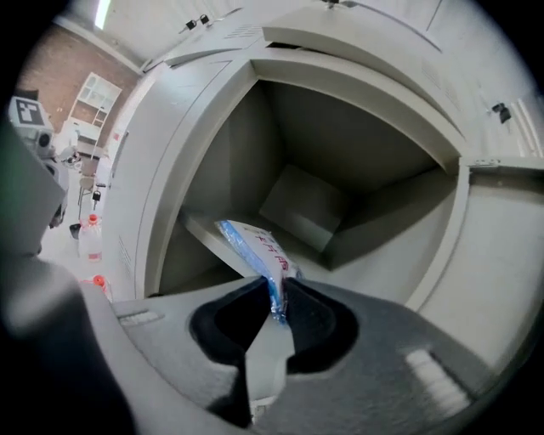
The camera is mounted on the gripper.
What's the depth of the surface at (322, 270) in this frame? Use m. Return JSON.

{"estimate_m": 0.28}

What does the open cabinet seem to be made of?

It seems to be made of painted metal.

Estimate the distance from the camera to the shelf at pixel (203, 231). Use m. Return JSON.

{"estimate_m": 0.16}

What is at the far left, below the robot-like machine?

It is a clear plastic bottle with a red cap.

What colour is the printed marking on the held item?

Red

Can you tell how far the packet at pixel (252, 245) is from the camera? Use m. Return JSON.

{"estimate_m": 0.12}

